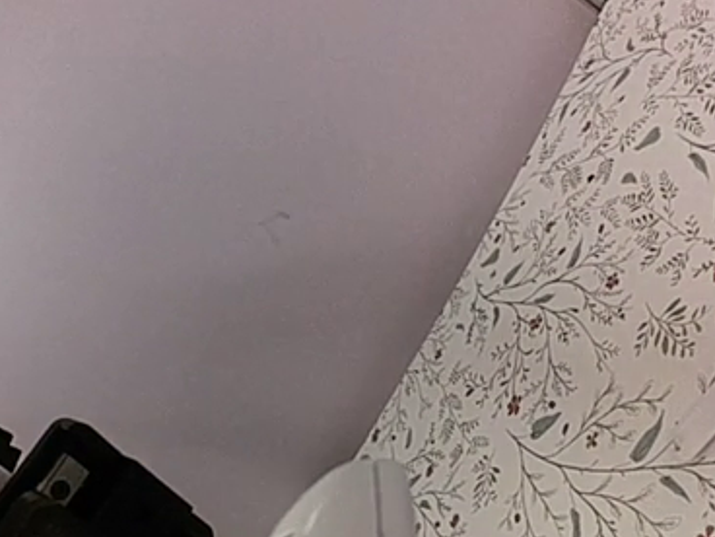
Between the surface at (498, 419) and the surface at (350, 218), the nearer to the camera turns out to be the surface at (498, 419).
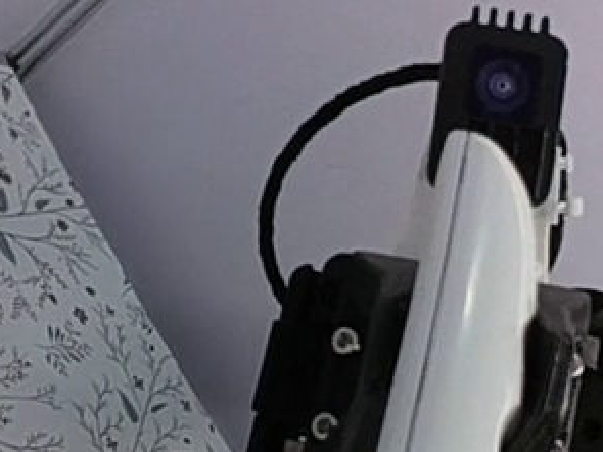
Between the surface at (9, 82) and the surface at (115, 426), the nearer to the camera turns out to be the surface at (115, 426).
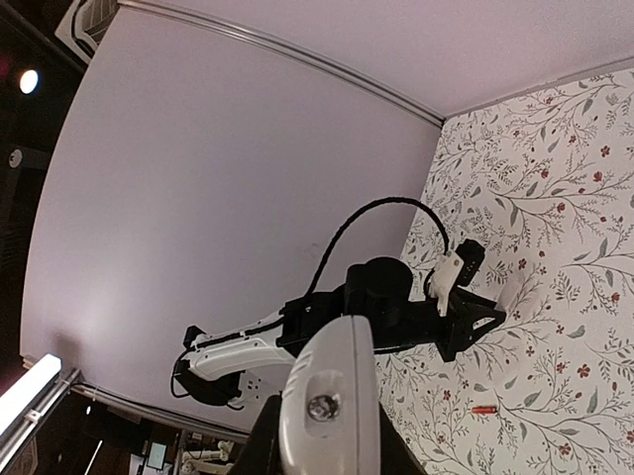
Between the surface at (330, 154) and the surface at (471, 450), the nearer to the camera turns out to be the surface at (471, 450).
